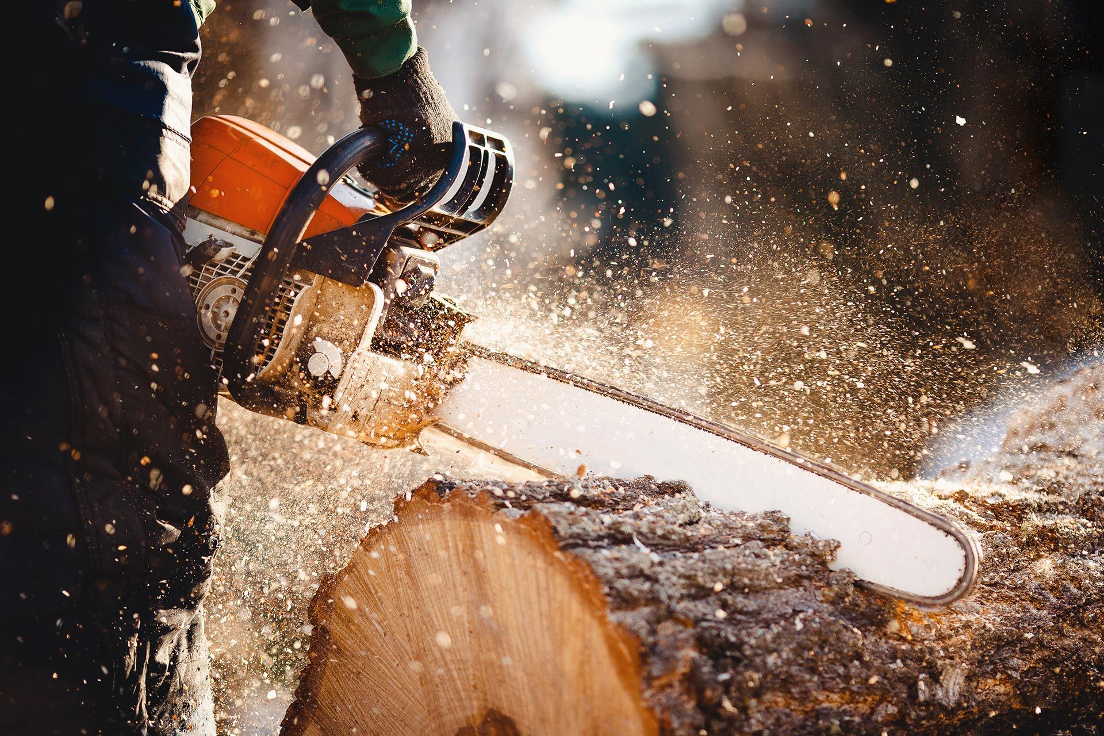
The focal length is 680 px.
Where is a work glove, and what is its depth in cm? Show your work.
Pixel: (407, 128)
Endpoints: (409, 201), (418, 48)
Size in the image = sqrt((418 - 409)**2 + (201 - 48)**2) = 153 px
Real size ~ 11.7 cm
Depth = focal length * real size / size in the image = 680 * 11.7 / 153 = 52.0 cm
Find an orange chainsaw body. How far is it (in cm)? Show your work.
Pixel: (260, 177)
Endpoints: (193, 150), (379, 212)
Size in the image = sqrt((379 - 193)**2 + (212 - 150)**2) = 196 px
Real size ~ 15.8 cm
Depth = focal length * real size / size in the image = 680 * 15.8 / 196 = 54.8 cm
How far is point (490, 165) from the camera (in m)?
0.515
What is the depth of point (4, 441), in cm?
45.2
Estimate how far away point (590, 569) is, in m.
0.327
